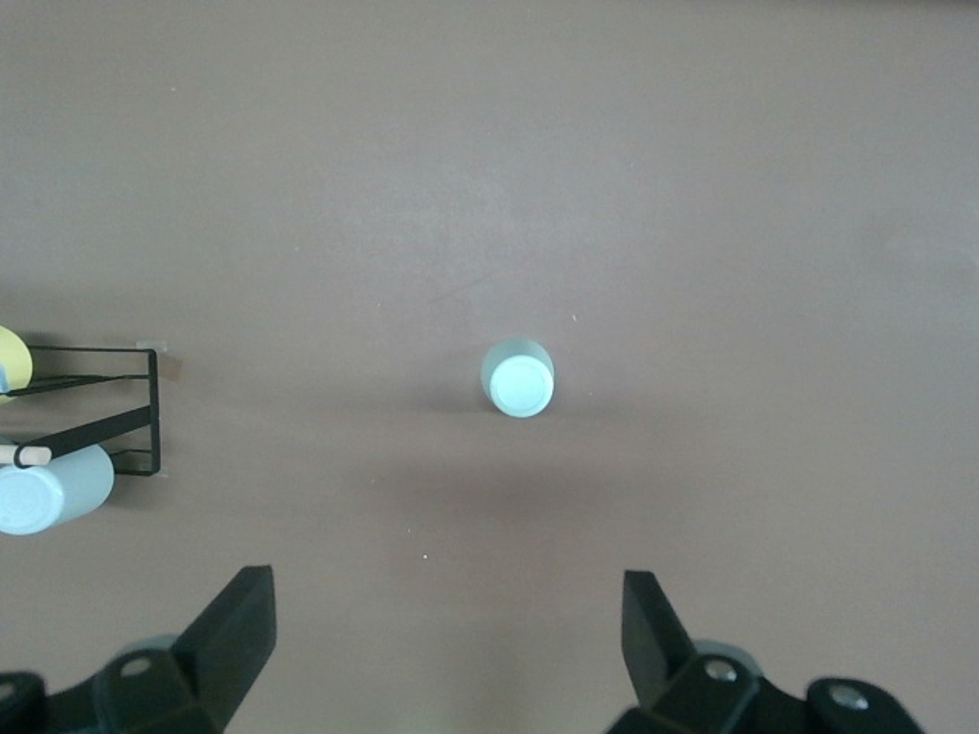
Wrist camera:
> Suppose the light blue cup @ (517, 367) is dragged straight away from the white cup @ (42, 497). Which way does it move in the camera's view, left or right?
Right.
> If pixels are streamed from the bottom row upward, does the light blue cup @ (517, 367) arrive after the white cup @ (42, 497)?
Yes.
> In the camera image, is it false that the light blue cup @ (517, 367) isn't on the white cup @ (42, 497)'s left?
No.
